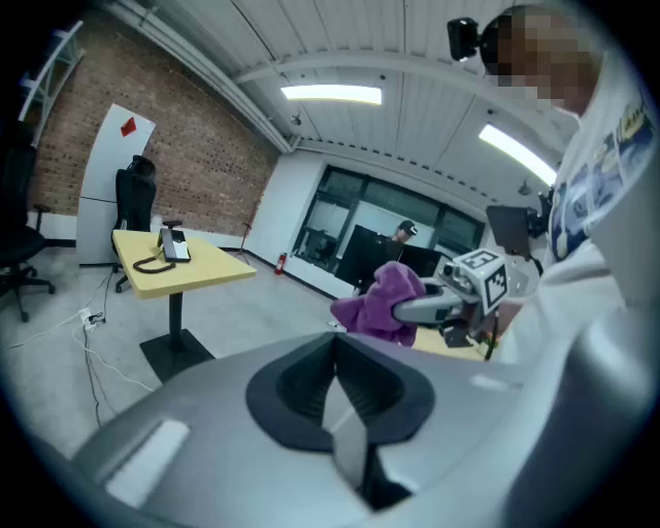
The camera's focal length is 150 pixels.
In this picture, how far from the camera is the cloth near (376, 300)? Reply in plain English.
The cloth near (376, 300) sits about 0.6 feet away.

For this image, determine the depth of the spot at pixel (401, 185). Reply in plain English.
I'd say 8.3 feet.

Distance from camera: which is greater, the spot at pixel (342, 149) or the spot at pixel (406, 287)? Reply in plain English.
The spot at pixel (342, 149) is deeper.

